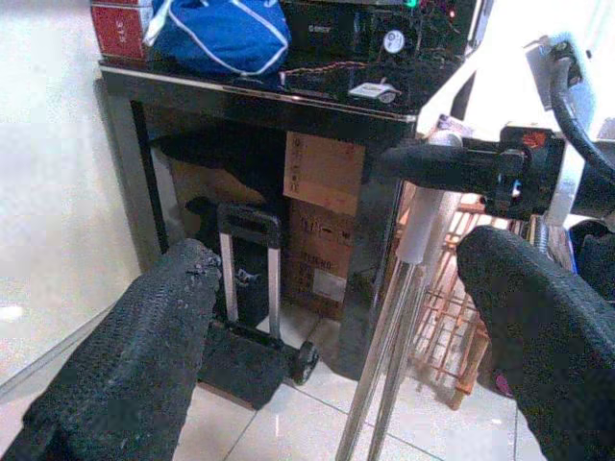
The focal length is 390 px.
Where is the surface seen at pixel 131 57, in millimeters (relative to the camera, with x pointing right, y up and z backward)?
(-396, 392, -854)

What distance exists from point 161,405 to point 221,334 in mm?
983

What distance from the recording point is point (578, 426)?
6.3 cm

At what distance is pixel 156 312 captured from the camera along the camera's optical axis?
0.228ft

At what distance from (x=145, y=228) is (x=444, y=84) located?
832mm

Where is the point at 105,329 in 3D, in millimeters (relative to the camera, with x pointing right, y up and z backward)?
(-35, -17, -66)

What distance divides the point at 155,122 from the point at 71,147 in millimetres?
197

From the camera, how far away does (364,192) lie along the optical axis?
73.0 centimetres

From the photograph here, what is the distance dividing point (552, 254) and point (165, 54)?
957 mm

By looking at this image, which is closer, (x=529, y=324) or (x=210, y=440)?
(x=529, y=324)

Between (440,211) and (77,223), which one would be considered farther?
(77,223)

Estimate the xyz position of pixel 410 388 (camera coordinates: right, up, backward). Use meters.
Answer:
(0.248, -0.381, -0.952)

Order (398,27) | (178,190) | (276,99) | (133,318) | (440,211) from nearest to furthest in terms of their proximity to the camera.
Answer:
(133,318), (440,211), (276,99), (398,27), (178,190)

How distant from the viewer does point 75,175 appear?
0.92 meters

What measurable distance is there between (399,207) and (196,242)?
671 millimetres

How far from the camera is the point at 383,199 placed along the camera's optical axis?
2.365 ft

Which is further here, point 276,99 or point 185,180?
point 185,180

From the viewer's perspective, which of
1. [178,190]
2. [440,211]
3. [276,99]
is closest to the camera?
[440,211]

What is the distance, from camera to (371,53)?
940mm

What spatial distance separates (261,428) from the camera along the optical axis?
34.21 inches

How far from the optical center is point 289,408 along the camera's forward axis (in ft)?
2.98

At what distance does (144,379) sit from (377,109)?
0.64 meters

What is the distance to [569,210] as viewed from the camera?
8.53 inches
